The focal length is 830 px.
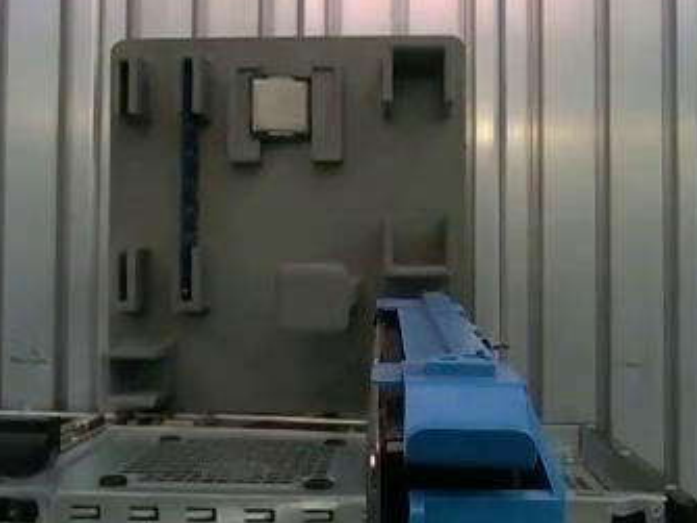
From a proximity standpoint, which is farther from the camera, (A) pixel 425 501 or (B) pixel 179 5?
(B) pixel 179 5

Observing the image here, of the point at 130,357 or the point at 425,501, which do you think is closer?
the point at 425,501

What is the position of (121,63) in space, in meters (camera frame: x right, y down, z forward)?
(-0.127, -0.111, 0.470)

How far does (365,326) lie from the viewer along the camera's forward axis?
1.578 feet

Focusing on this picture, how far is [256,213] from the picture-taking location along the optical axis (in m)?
0.48

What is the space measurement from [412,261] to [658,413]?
0.17 meters

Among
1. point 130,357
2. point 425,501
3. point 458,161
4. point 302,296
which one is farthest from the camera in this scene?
point 458,161

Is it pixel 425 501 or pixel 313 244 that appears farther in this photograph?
pixel 313 244

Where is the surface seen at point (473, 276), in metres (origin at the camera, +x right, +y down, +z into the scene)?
(0.074, 0.009, 0.485)

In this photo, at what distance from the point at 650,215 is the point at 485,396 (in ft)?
1.30

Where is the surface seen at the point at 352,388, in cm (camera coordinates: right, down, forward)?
(0.3, 7.4, 48.1)

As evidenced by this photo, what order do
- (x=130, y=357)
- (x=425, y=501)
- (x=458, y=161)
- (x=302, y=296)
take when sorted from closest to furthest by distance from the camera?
(x=425, y=501)
(x=302, y=296)
(x=130, y=357)
(x=458, y=161)

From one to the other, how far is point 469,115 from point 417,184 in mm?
53

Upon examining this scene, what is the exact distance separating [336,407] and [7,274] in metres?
0.21

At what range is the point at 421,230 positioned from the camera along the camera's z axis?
469 mm

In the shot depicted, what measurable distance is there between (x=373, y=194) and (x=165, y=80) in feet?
0.46

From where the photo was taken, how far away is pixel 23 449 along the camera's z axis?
0.34 metres

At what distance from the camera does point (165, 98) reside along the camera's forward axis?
486mm

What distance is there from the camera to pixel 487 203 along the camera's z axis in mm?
485

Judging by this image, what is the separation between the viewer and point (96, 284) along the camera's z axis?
1.632ft

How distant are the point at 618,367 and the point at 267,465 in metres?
0.23

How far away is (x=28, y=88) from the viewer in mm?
502

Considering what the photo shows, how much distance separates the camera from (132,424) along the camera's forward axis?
1.457 ft
